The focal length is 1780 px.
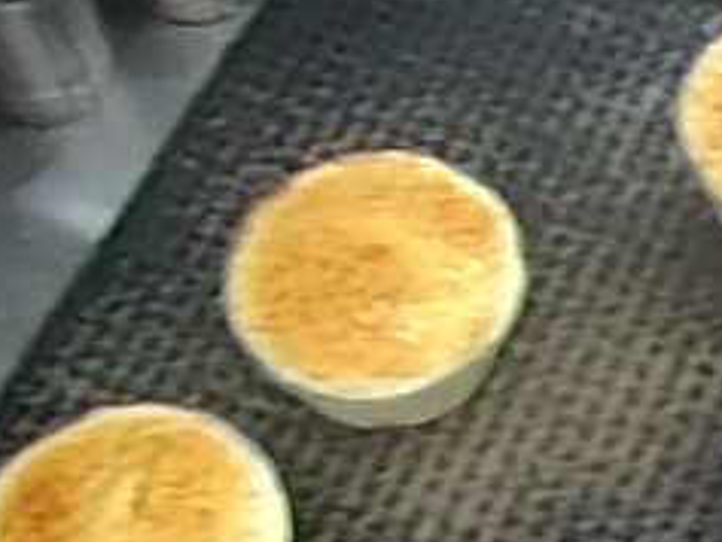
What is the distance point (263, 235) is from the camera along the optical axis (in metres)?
0.56

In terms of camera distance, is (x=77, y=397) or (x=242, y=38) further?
(x=242, y=38)

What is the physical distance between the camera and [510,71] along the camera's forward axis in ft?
2.12

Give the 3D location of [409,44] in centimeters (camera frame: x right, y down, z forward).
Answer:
(1.8, -8.2, 65.4)

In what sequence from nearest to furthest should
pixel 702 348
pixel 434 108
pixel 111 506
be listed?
pixel 111 506
pixel 702 348
pixel 434 108

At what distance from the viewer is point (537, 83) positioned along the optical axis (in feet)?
2.10

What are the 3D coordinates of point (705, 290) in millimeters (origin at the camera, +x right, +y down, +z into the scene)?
(114, 6, 585)

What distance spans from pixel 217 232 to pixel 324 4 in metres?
0.10

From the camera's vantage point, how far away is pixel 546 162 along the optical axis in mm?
620

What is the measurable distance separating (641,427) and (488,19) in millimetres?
177

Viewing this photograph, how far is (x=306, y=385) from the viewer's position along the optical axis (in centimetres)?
53.1

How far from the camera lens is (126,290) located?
0.61 m

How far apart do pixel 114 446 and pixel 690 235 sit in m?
0.20

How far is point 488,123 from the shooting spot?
63.4 cm

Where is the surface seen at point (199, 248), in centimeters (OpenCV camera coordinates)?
(-5.5, -0.8, 62.0)

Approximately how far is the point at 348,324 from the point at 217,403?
0.07m

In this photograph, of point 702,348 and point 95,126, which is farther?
point 95,126

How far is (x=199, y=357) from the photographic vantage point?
59.8cm

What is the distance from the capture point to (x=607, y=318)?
1.913ft

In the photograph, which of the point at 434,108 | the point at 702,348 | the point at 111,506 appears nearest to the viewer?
the point at 111,506

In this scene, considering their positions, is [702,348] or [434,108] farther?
[434,108]

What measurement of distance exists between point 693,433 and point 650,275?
0.203 feet

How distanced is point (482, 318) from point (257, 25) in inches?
7.22
